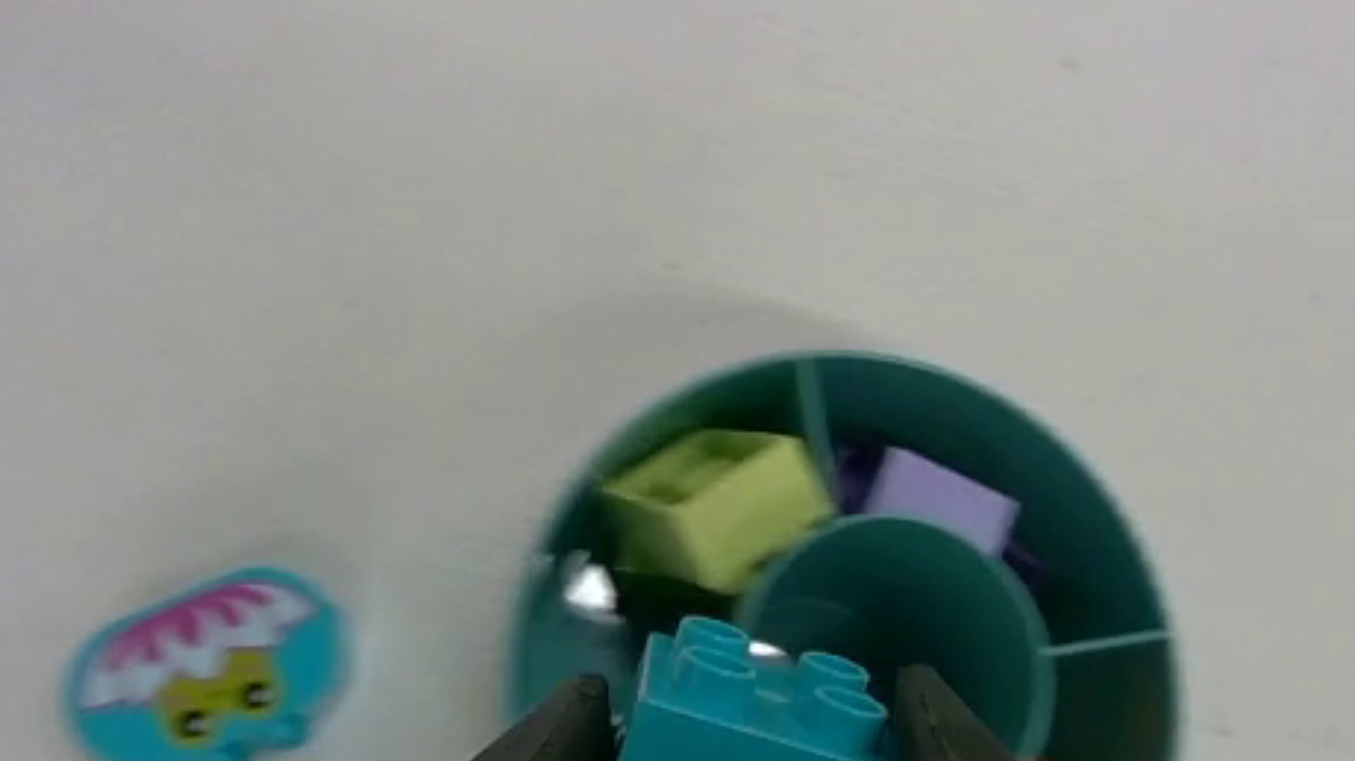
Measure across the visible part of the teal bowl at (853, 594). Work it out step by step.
True span ~ 13.9 cm
Opposite edges: (553, 507), (1165, 627)
Apparent span = sqrt((1165 - 553)**2 + (627 - 507)**2) = 624 px
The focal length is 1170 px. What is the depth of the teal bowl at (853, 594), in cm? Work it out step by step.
Distance = focal length * true span / apparent span = 1170 * 13.9 / 624 = 26.1 cm
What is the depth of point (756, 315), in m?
0.361
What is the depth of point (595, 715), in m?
0.128
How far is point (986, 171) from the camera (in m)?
0.390
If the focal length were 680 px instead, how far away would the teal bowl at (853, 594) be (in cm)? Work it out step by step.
Distance = focal length * true span / apparent span = 680 * 13.9 / 624 = 15.1 cm
